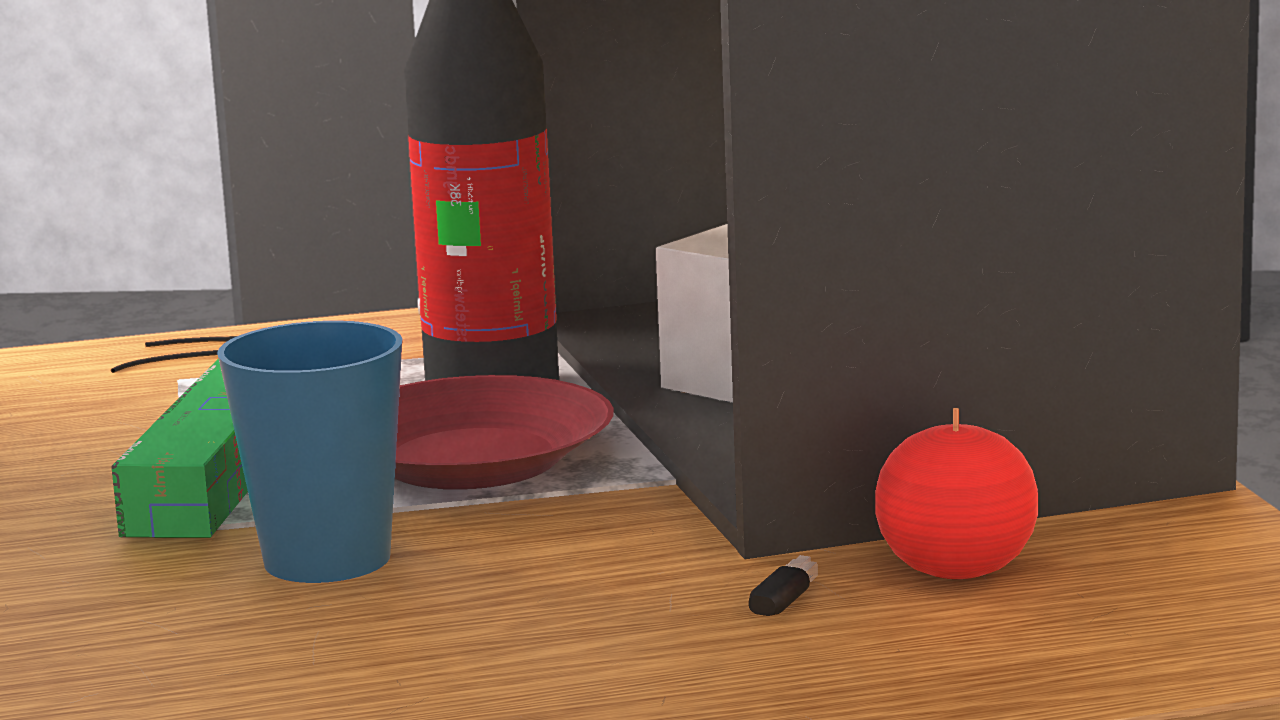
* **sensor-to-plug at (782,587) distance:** 1.12 m
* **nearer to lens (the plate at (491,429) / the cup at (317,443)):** the cup
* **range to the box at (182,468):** 1.22 m
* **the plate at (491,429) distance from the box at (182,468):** 0.20 m
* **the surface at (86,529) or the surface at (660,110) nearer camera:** the surface at (86,529)
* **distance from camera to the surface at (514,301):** 1.40 m
